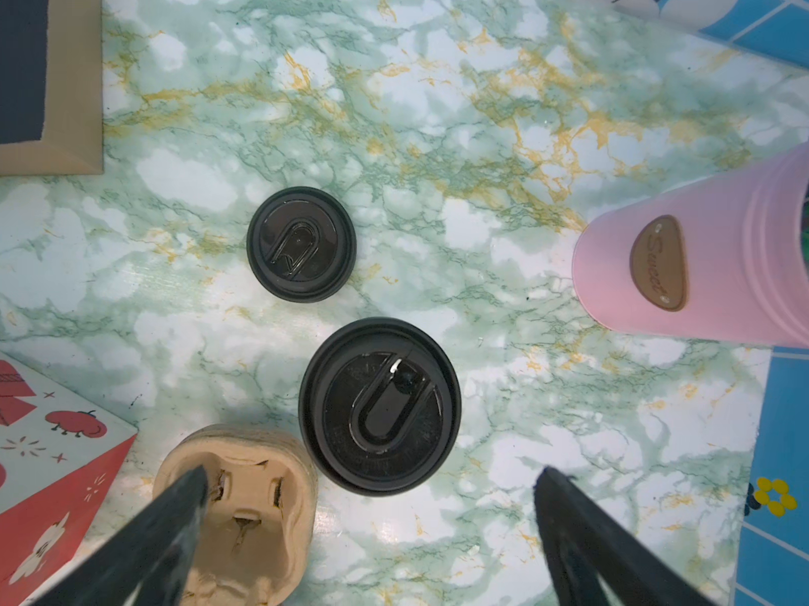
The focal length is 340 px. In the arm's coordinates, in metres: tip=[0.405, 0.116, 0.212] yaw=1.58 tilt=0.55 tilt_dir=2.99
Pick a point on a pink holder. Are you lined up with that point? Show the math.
Pink holder: at (697, 263)
Where the gripper would land: (348, 416)
Gap right in the picture ≈ 0.207 m
Gap up in the picture ≈ 0.077 m
Picture right, in the arm's axes = (cos(yaw), sin(yaw)) = (cos(1.58), sin(1.58)) = (-0.009, 1.000)
Picture up, in the arm's axes = (-sin(yaw), cos(yaw)) = (-1.000, -0.009)
Move = gap right × picture right + gap up × picture up = 0.207 × (-0.009, 1.000) + 0.077 × (-1.000, -0.009) = (-0.079, 0.206) m
Goal = tip + move = (0.405, 0.116) + (-0.079, 0.206) = (0.326, 0.322) m
Distance to move = √((-0.079)² + 0.206²) = 0.221 m
Lined up (within 0.02 m)? 0.221 ≥ 0.02, so no
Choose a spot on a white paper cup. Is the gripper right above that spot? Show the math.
White paper cup: at (378, 405)
Where the gripper would land: (348, 416)
Gap right in the picture ≈ 0.015 m
Gap up in the picture ≈ 0.005 m
Picture right, in the arm's axes = (cos(yaw), sin(yaw)) = (cos(1.58), sin(1.58)) = (-0.009, 1.000)
Picture up, in the arm's axes = (-sin(yaw), cos(yaw)) = (-1.000, -0.009)
Move = gap right × picture right + gap up × picture up = 0.015 × (-0.009, 1.000) + 0.005 × (-1.000, -0.009) = (-0.005, 0.015) m
Goal = tip + move = (0.405, 0.116) + (-0.005, 0.015) = (0.400, 0.131) m
Distance to move = √((-0.005)² + 0.015²) = 0.016 m
Lined up (within 0.02 m)? 0.016 < 0.02, so yes
